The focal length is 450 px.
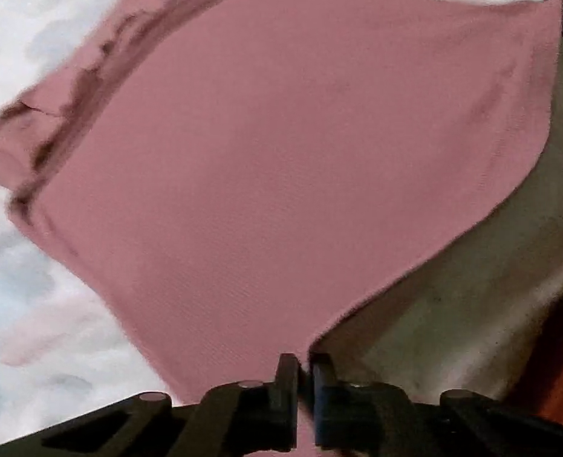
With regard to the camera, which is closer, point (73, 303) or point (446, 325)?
point (446, 325)

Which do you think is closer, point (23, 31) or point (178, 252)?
point (178, 252)

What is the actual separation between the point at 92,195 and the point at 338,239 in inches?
6.98

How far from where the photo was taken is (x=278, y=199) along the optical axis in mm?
248

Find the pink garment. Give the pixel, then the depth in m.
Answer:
(283, 144), 0.267 m

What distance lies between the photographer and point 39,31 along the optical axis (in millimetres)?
515

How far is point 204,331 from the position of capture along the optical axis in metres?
0.22

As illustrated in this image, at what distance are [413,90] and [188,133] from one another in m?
0.15

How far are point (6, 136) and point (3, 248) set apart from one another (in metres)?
0.15

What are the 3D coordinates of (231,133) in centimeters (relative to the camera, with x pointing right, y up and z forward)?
(-3.2, 6.1, 28.4)

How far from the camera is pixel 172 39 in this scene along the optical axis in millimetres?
365

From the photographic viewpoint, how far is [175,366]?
21.0cm

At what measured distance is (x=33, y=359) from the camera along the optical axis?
0.23 meters

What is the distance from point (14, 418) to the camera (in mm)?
215

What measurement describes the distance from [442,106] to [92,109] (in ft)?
0.91

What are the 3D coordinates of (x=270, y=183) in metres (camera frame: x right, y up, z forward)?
(-0.007, 0.026, 0.255)

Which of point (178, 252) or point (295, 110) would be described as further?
point (295, 110)

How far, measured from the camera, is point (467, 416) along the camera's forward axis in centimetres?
7.9
